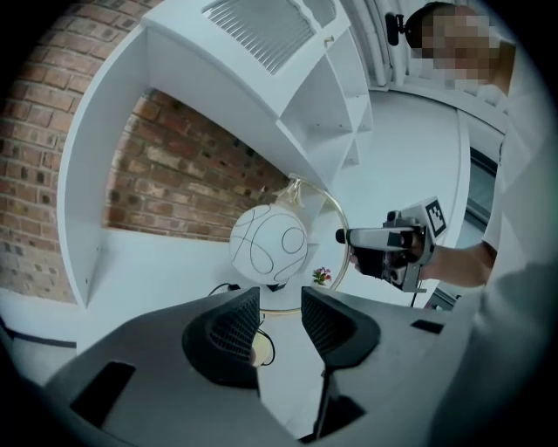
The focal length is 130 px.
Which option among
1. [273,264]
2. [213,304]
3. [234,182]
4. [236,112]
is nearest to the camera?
[213,304]

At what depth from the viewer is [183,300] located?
0.299 m

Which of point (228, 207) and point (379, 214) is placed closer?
point (228, 207)

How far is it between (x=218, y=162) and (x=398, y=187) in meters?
1.090

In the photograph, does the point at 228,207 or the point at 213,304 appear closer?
the point at 213,304

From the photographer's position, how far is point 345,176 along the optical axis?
80.7cm

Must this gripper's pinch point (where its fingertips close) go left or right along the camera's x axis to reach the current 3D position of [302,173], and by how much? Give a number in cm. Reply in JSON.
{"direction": "right", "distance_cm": 8.6}

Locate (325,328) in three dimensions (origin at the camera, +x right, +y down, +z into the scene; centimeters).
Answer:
(2.7, 6.4, 6.4)

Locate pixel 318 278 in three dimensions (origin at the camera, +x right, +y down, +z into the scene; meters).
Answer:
(0.216, 0.311, 0.687)

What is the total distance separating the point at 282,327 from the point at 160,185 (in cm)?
65.3

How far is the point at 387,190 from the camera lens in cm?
74.2

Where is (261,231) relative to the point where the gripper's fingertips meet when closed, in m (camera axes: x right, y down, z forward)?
(-0.031, -0.041, 0.058)

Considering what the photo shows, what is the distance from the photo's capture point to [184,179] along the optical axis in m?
0.419

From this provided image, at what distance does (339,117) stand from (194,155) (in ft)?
2.071

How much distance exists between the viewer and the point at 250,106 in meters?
0.213

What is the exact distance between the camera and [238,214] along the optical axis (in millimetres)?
676

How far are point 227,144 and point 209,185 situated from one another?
7.25 inches

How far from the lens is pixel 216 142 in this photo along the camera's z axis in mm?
441

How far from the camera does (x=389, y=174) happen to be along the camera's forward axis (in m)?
0.747

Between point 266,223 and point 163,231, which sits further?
point 163,231

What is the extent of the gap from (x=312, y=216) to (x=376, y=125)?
109.8cm

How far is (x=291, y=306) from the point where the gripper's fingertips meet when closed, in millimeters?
497

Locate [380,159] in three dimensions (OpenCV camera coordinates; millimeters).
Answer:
(743, -465, 780)

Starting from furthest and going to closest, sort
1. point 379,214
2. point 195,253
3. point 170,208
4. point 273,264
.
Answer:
point 379,214 → point 195,253 → point 170,208 → point 273,264

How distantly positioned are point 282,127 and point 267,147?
0.168 meters

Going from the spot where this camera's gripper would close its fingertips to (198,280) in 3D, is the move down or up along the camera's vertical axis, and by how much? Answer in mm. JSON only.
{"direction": "down", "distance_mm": 155}

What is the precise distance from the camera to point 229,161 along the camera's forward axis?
516 mm
